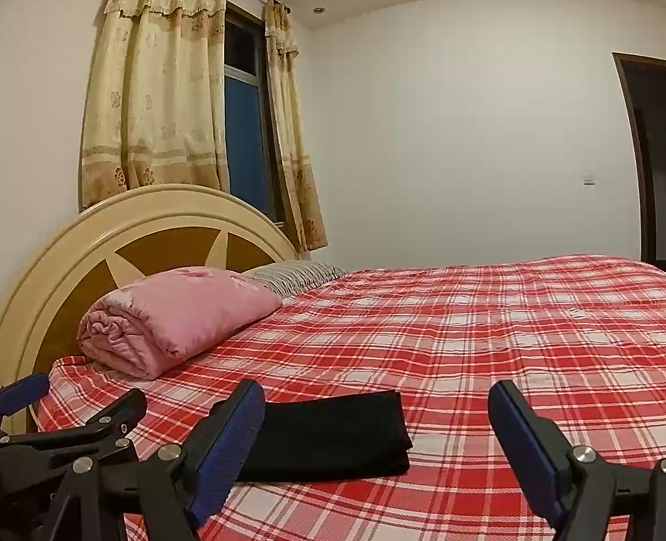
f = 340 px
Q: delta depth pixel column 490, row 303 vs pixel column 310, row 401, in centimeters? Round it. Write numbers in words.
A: forty-four centimetres
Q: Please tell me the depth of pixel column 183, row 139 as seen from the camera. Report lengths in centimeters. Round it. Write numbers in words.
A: one hundred forty-one centimetres
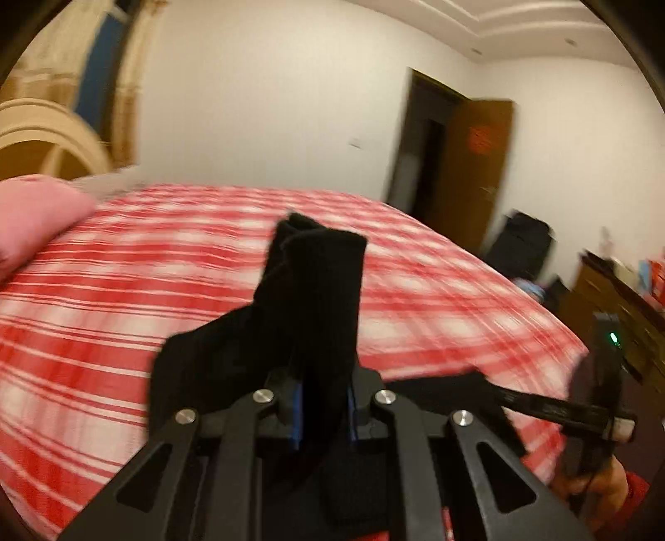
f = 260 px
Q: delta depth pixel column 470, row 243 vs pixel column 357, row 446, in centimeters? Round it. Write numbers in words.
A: two hundred thirty-three centimetres
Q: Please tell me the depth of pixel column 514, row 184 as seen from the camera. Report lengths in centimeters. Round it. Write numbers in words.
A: one hundred eighty-six centimetres
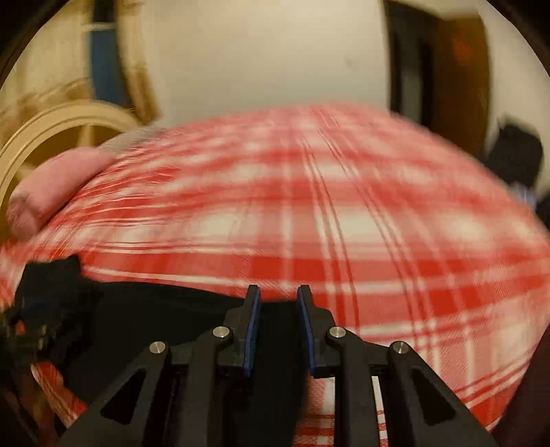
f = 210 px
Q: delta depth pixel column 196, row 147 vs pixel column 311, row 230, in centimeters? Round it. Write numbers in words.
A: forty centimetres
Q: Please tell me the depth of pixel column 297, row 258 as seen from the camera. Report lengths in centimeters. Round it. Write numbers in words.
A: twenty-one centimetres
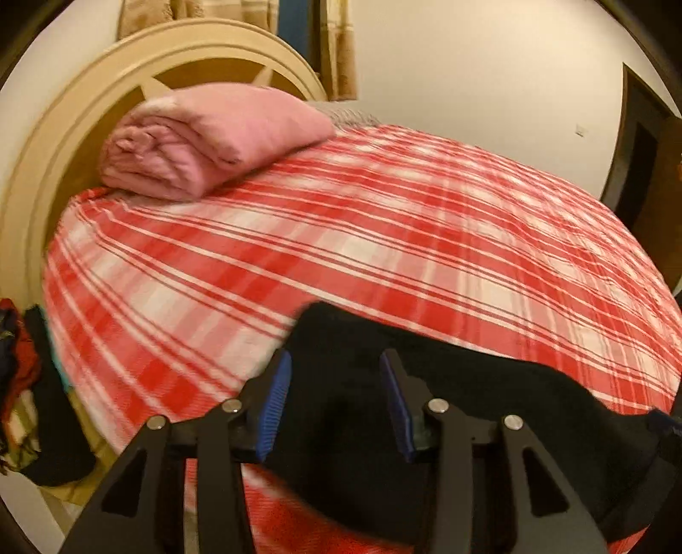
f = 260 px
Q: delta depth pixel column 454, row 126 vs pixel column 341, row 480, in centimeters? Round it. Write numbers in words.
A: one hundred thirty-four centimetres
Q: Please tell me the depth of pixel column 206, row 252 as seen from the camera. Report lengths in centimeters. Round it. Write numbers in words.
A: twenty-eight centimetres
